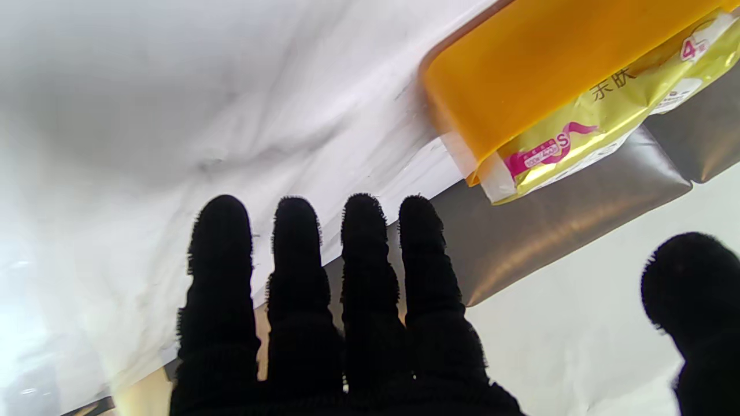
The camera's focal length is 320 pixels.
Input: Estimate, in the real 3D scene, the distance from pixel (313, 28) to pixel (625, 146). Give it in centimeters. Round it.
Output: 55 cm
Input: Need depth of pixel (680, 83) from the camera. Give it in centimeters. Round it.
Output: 17 cm
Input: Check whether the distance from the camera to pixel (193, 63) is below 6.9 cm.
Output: no
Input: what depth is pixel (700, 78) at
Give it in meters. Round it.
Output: 0.16 m
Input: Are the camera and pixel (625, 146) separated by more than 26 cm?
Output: yes
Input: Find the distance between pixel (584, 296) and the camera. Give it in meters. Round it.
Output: 0.46 m
